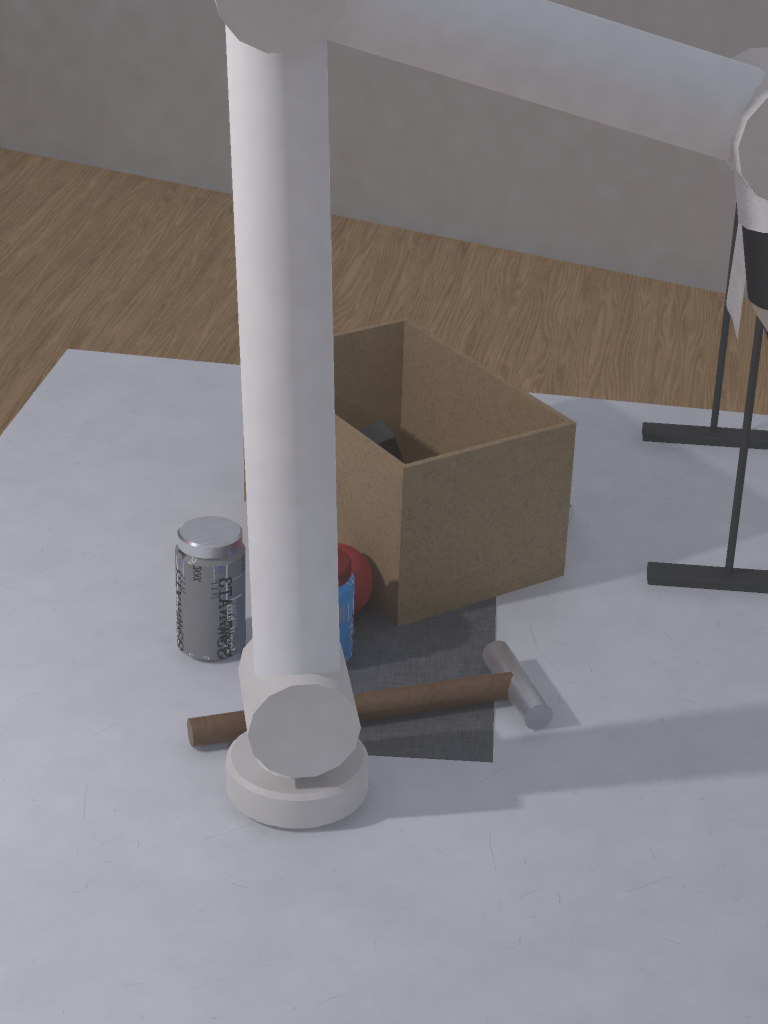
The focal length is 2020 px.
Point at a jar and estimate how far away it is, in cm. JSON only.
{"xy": [210, 588], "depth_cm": 182.2}
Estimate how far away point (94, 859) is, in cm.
160.2
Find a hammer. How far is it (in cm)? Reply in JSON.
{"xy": [417, 699], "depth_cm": 178.2}
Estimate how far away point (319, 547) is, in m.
1.55
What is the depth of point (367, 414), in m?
2.18
